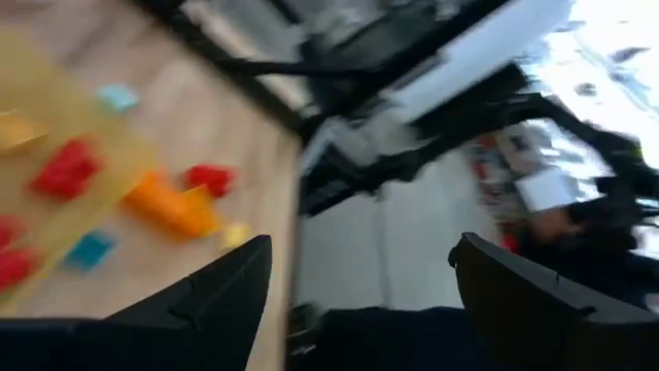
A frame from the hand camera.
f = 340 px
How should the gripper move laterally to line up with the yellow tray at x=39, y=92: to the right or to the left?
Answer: left
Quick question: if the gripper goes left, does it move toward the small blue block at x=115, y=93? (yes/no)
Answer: yes
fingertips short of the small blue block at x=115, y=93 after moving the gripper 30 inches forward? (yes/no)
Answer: no
